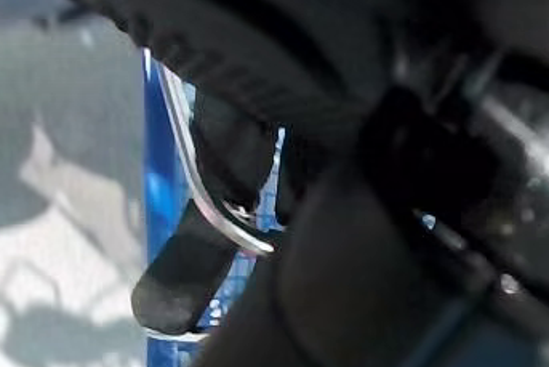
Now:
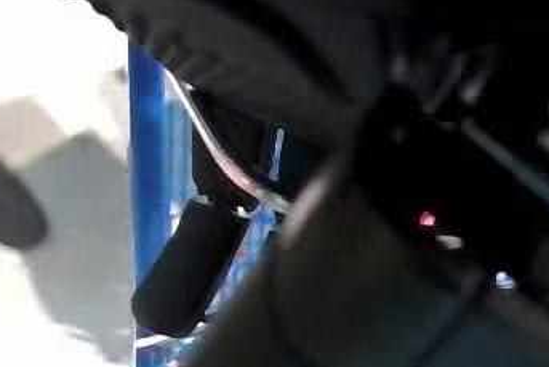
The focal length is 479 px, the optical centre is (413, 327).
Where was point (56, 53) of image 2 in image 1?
[39, 83]
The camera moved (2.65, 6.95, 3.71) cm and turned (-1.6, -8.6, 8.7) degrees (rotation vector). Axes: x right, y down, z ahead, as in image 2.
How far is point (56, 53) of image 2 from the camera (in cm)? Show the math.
Match in image 1: (39, 83)
Lens distortion: small
Without the rotation = (39, 83) rotated by (1.6, 8.6, -8.7) degrees = (110, 141)
Parallax in y = 141 − 53 = 88 px
Pixels from centre = 141 − 327 = -186 px
Depth = (focal length × move down − pixels from centre × move ahead) ÷ parallax = (479 × 6.95 − (-186) × 3.71) ÷ 88 = (3329.05 − (-690.06)) ÷ 88 = 4019.11 ÷ 88 = 45.7 cm
